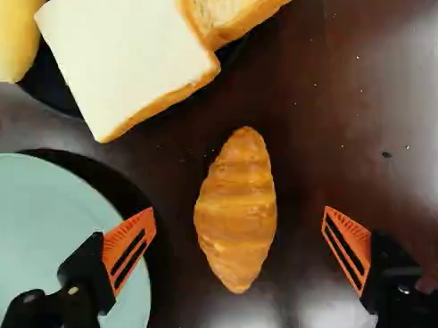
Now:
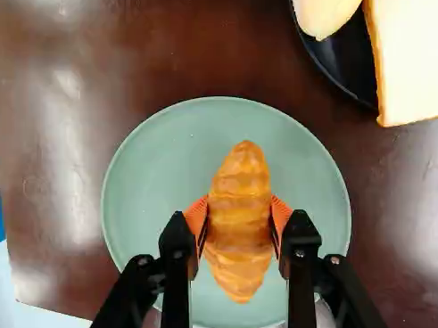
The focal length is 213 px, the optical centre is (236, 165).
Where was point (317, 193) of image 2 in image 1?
[102, 222]
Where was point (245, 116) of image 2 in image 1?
[7, 167]
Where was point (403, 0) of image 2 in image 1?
[57, 17]
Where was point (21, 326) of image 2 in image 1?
out of view
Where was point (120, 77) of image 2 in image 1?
out of view
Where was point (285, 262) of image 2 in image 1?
on the gripper
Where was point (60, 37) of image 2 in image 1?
out of view
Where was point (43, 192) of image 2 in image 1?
out of view
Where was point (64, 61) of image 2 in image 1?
out of view
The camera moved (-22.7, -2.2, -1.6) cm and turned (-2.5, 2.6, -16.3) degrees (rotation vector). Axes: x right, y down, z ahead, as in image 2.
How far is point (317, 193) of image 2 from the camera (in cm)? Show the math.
Match in image 1: (102, 222)
Lens distortion: small
With the camera's turn undone = (102, 222) rotated by (2.5, -2.6, 16.3) degrees = (79, 172)
Parallax in x = 79 − 317 = -238 px
Pixels from centre = 79 − 236 = -157 px
Depth = (focal length × move right − pixels from centre × move ahead) ÷ parallax = (213 × (-22.7) − (-157) × (-1.6)) ÷ (-238) = (-4835.1 − 251.2) ÷ (-238) = -5086.3 ÷ (-238) = 21.4 cm
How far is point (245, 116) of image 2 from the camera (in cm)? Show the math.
Match in image 1: (7, 167)
Lens distortion: too large to triangulate
Depth by eye ≈ 20.3 cm
